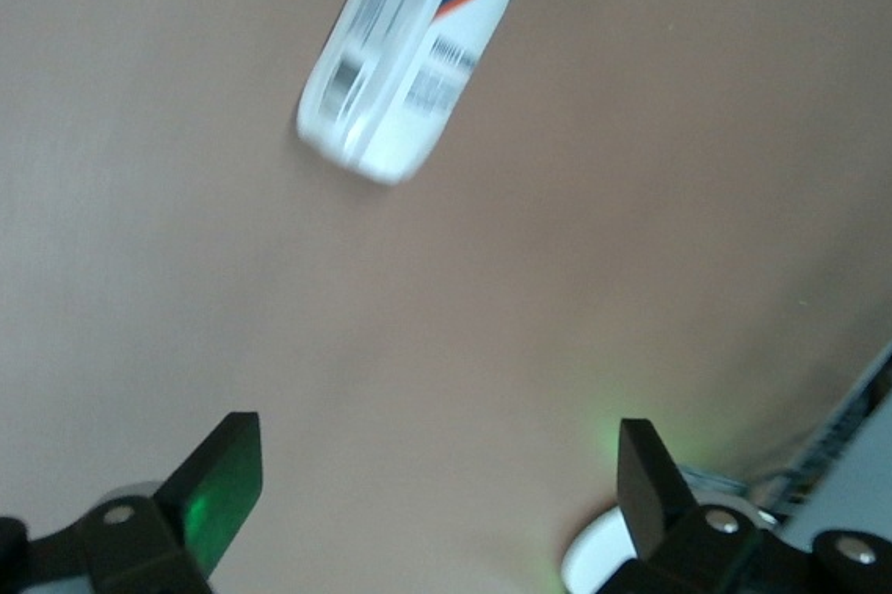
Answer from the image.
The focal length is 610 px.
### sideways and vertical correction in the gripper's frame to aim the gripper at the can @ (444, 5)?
Left 0.6 centimeters; up 15.4 centimeters

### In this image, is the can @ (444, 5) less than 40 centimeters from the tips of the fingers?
Yes

